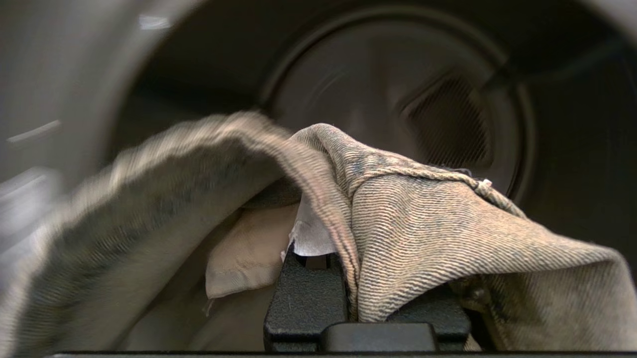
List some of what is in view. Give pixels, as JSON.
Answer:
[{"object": "jeans", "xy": [437, 223]}]

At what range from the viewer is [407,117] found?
0.751m
